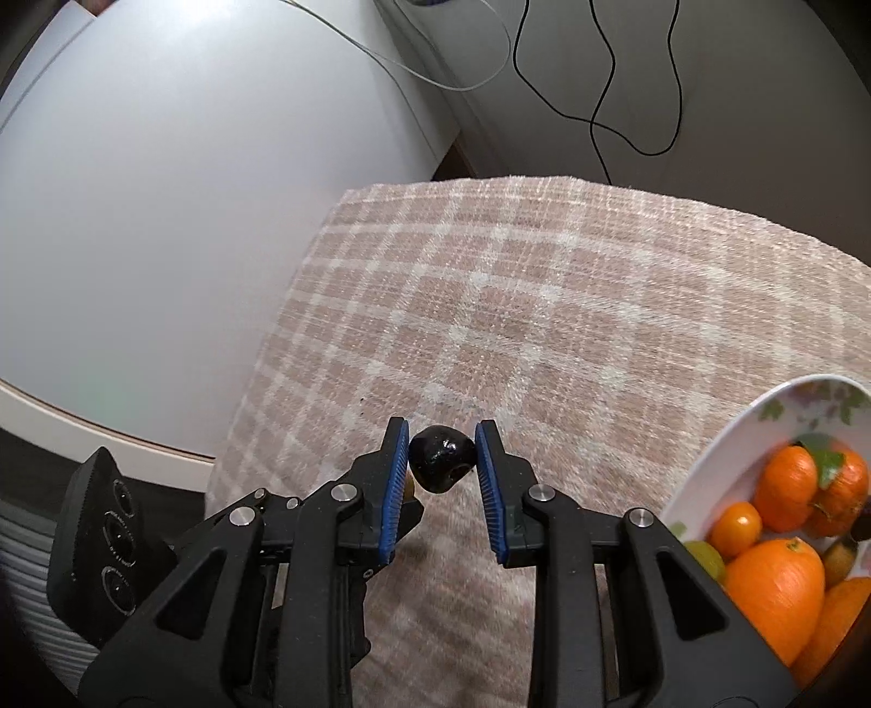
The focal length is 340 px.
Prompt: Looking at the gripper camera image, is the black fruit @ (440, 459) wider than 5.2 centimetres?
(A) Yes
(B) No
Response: B

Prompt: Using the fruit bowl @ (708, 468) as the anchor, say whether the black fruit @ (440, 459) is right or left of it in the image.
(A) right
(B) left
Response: B

